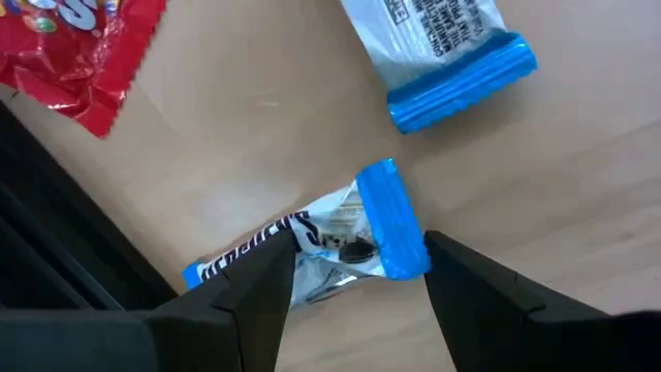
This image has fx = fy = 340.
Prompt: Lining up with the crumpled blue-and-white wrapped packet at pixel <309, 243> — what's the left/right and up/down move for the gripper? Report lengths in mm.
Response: Left 17 millimetres; up 4 millimetres.

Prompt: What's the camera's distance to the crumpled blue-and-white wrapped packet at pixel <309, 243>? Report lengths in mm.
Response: Approx. 104 millimetres.

